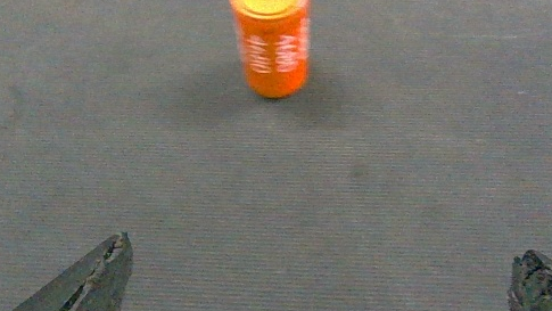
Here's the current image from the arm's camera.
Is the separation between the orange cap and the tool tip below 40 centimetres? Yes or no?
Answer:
Yes.
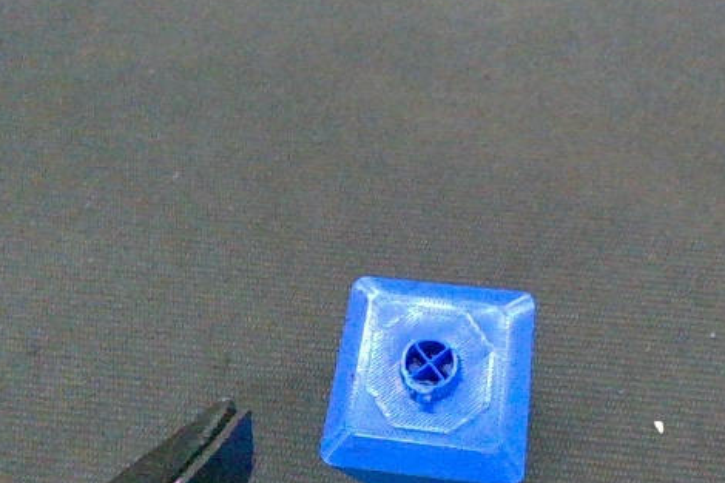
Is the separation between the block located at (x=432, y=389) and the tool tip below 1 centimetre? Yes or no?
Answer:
No.
